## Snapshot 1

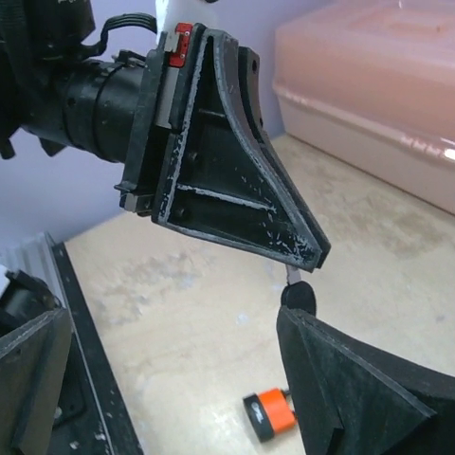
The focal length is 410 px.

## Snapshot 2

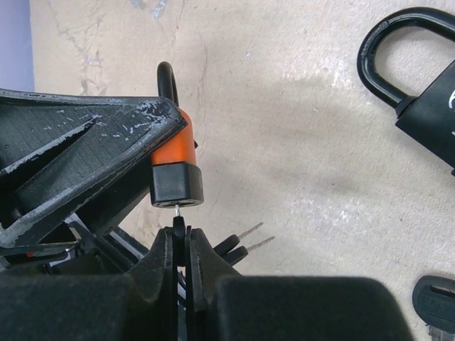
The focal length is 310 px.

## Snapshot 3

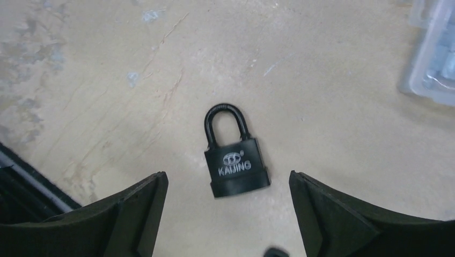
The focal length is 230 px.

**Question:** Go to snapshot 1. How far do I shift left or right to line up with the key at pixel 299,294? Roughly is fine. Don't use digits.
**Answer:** sixty-five millimetres to the right

